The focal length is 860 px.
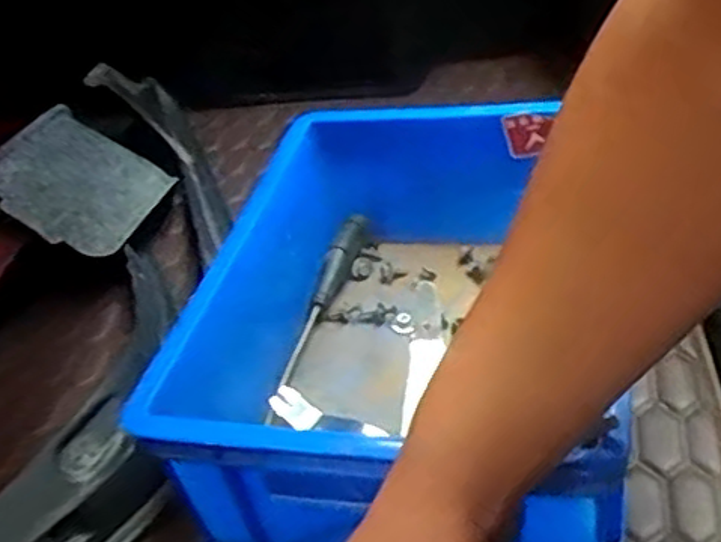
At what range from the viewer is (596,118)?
334 mm

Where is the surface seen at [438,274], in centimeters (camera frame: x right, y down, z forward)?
(6.4, 0.3, 70.2)

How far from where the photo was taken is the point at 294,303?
2.268 feet

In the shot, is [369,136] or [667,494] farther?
[369,136]

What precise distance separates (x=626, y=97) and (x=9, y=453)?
0.533 metres

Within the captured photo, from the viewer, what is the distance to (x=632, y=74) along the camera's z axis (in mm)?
325

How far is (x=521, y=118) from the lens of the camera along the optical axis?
25.58 inches

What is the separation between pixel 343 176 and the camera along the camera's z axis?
716 millimetres

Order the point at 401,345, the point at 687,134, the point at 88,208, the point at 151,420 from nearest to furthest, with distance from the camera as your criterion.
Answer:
the point at 687,134
the point at 151,420
the point at 401,345
the point at 88,208

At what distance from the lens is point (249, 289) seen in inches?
24.16

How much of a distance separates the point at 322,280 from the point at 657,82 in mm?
405

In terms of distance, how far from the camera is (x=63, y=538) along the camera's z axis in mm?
536

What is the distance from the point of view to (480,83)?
0.961m

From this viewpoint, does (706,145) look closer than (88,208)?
Yes

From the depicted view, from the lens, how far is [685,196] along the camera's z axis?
0.327 metres

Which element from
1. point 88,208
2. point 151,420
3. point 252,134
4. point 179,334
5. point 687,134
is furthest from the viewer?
point 252,134

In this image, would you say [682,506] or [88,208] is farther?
[88,208]

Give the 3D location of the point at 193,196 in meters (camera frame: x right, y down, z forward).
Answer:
(-0.169, -0.075, 0.873)

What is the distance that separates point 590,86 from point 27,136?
0.604 m

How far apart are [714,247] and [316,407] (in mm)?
340

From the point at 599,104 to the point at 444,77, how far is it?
2.150 ft

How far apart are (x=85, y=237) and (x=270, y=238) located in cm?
20.4

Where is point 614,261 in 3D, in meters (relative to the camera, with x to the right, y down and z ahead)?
(0.098, -0.004, 0.333)
